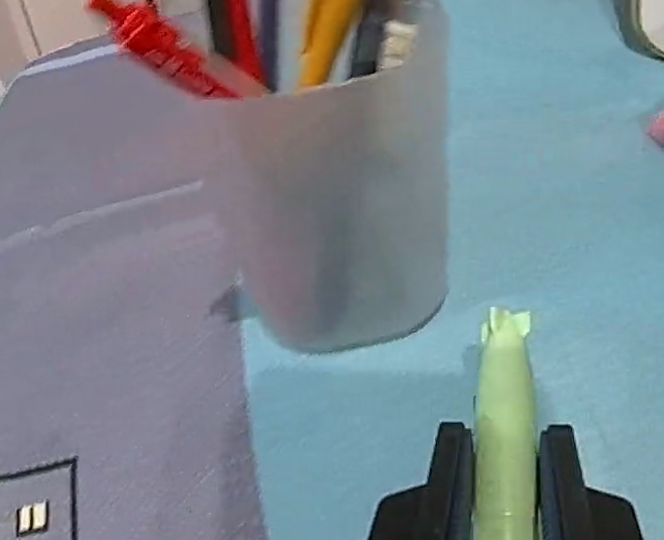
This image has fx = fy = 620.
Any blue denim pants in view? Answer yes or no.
No
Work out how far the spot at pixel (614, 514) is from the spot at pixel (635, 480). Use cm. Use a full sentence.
distance from the spot at pixel (614, 514) to the spot at pixel (635, 480) is roughly 7.3 centimeters
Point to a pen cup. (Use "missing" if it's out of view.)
(349, 214)
